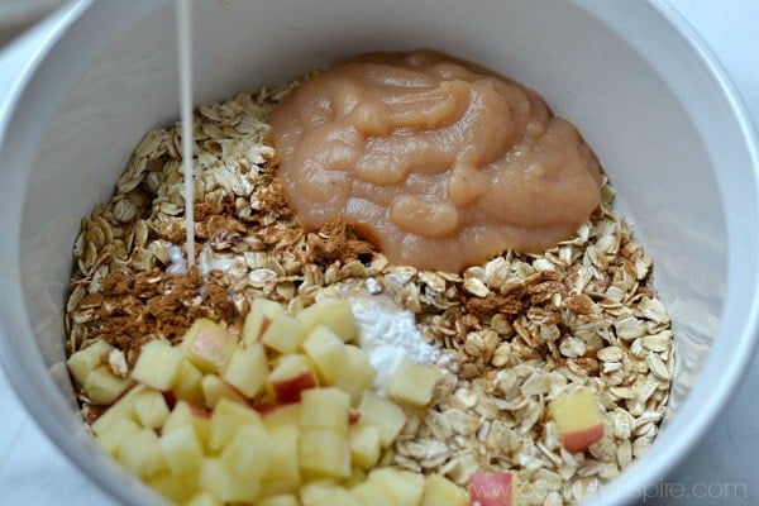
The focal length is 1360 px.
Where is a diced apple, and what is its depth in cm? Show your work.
Pixel: (282, 461)
Endpoints: (278, 492), (289, 424)
Span in pixels = √((289 − 278)² + (492 − 424)²) = 69 px
Actual span ≈ 1.6 cm
Depth = focal length × actual span / span in pixels = 1360 × 1.6 / 69 = 31.5 cm
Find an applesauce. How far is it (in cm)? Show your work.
Pixel: (434, 160)
Endpoints: (272, 127), (598, 192)
Span in pixels = √((598 − 272)² + (192 − 127)²) = 332 px
Actual span ≈ 9.4 cm
Depth = focal length × actual span / span in pixels = 1360 × 9.4 / 332 = 38.5 cm
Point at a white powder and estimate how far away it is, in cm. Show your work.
Pixel: (387, 335)
Endpoints: (356, 287), (419, 363)
Span in pixels = √((419 − 356)² + (363 − 287)²) = 99 px
Actual span ≈ 2.7 cm
Depth = focal length × actual span / span in pixels = 1360 × 2.7 / 99 = 37.1 cm
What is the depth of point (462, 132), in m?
0.385
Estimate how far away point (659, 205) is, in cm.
38.4
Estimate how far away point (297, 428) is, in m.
0.331
